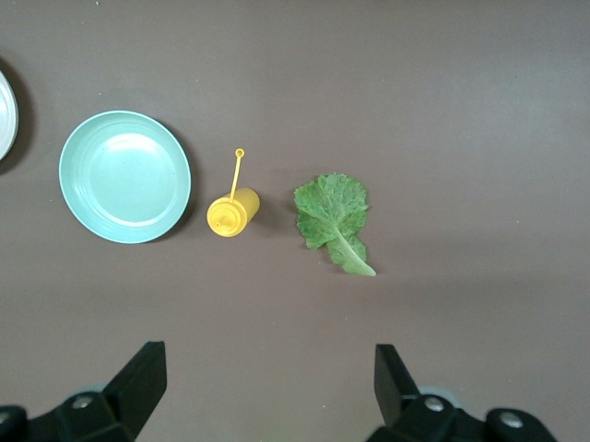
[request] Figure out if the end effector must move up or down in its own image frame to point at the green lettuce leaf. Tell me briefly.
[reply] Up.
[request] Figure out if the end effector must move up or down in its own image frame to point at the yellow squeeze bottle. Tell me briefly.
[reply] Up.
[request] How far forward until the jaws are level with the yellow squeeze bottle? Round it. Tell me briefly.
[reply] The yellow squeeze bottle: 10 inches.
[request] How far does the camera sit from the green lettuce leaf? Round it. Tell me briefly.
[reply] Roughly 21 inches from the viewpoint.
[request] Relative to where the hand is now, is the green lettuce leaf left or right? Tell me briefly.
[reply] Right, judging by the image.
